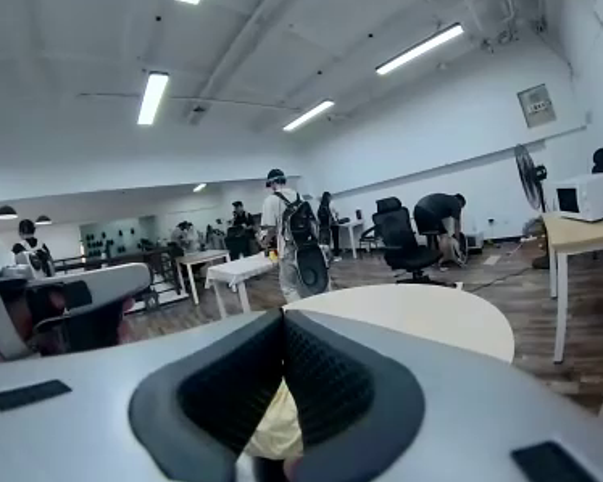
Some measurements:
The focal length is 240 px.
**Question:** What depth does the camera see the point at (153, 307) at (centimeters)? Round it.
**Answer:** 438 cm

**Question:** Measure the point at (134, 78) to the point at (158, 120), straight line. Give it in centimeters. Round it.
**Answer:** 152 cm

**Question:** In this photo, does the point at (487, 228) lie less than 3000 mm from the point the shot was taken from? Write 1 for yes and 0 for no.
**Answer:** 0

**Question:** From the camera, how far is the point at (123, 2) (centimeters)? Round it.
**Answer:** 160 cm

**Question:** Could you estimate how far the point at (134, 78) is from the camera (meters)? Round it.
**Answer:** 3.04 m

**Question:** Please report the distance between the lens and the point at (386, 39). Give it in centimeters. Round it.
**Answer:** 314 cm

